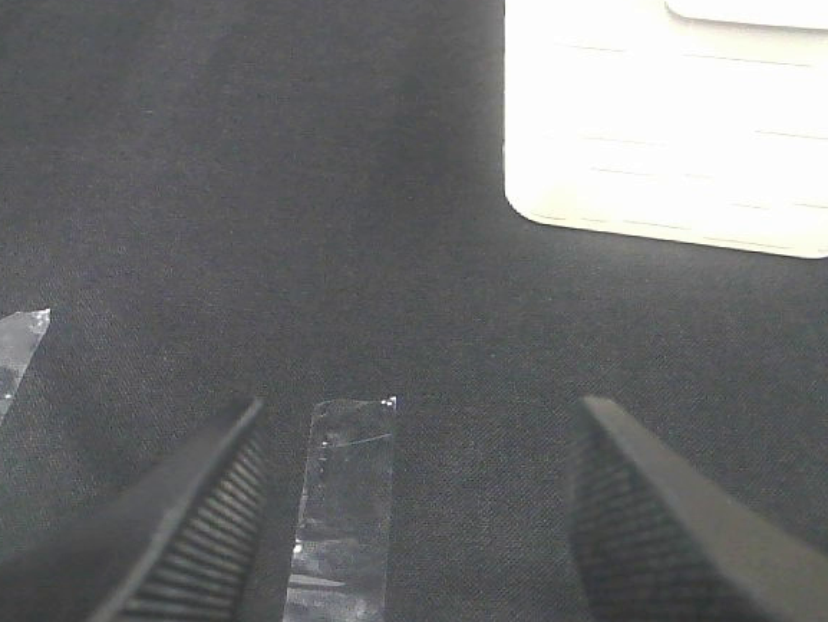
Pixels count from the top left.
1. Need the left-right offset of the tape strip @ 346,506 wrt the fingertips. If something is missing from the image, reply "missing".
31 mm left
